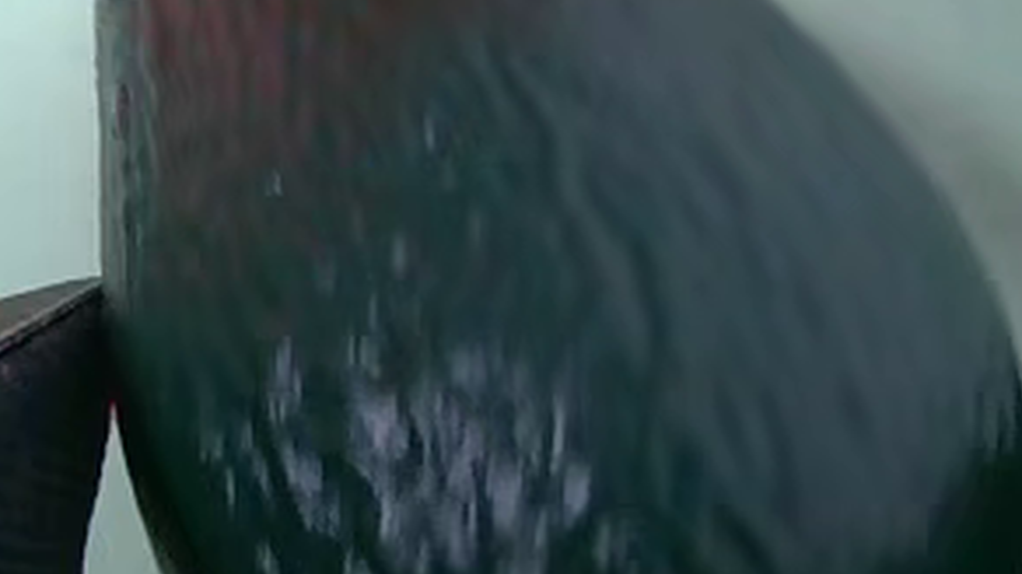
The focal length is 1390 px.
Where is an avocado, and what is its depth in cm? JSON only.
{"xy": [568, 390], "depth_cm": 7.0}
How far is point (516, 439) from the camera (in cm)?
7.0
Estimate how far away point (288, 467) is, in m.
0.073
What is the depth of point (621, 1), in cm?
8.6
